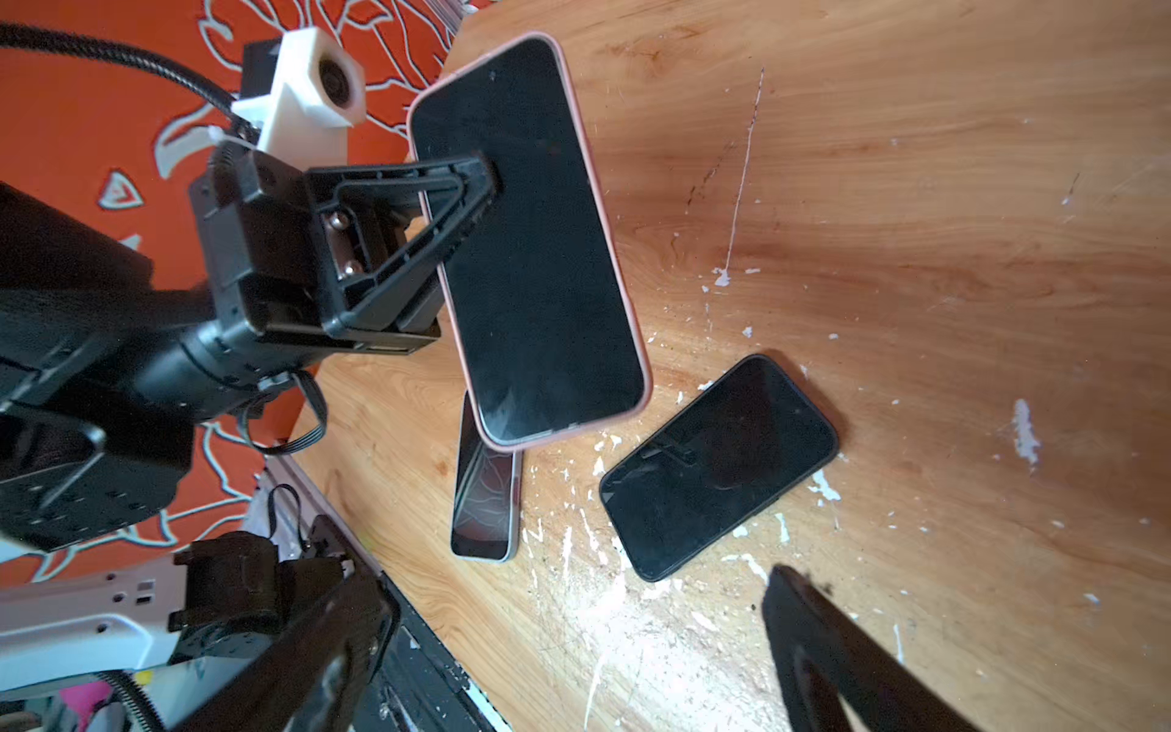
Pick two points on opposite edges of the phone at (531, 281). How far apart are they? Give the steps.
Real size: about 14.8 cm
Edge pixels: (471, 64), (573, 432)
Size in the image = sqrt((573 - 471)^2 + (432 - 64)^2) = 382 px
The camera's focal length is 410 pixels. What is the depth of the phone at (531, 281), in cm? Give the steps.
Distance = focal length * real size / size in the image = 410 * 14.8 / 382 = 15.9 cm
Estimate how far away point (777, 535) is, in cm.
24.2
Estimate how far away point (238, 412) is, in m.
0.23
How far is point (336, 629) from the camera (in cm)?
7.8
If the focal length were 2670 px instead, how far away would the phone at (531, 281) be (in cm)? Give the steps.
Distance = focal length * real size / size in the image = 2670 * 14.8 / 382 = 103.4 cm
